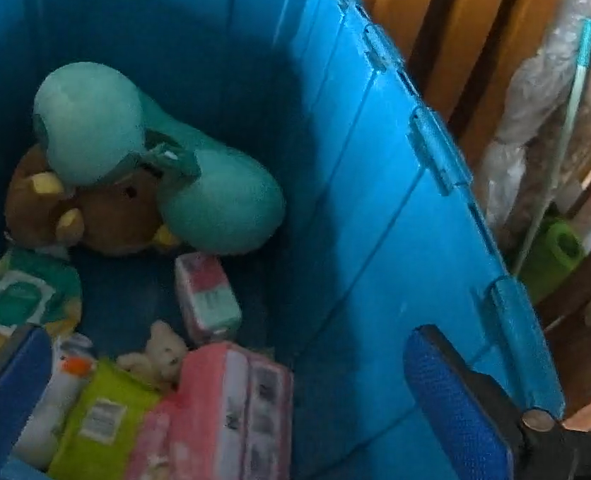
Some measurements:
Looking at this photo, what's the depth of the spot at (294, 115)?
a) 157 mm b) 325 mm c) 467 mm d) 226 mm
c)
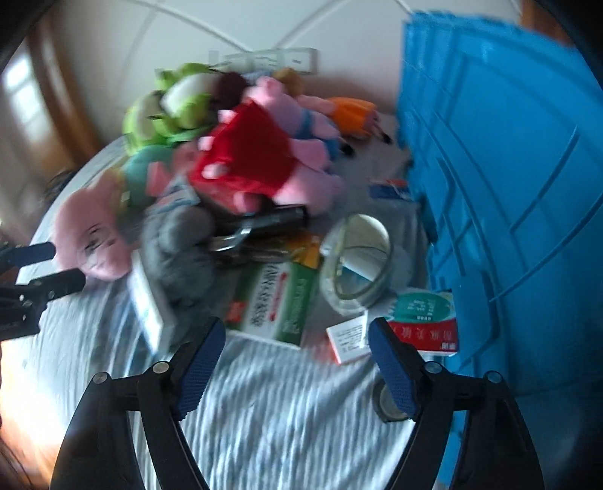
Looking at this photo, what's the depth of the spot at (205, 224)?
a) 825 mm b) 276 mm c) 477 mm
b)
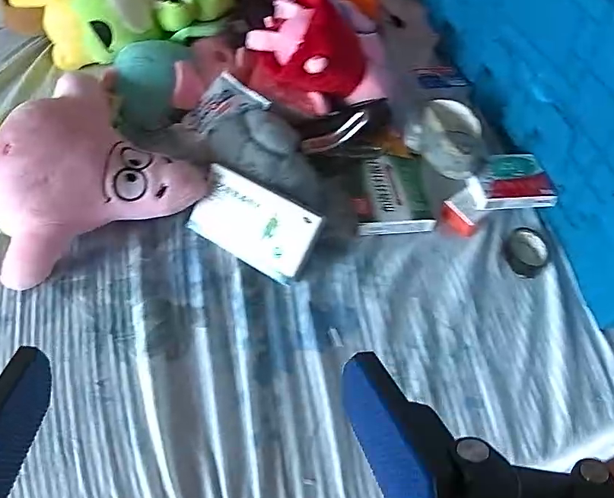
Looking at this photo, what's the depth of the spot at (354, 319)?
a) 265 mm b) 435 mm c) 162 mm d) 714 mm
b)
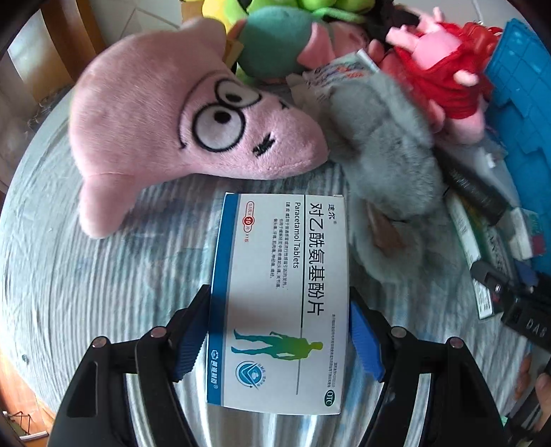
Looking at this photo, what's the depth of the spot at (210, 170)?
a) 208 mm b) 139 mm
b)
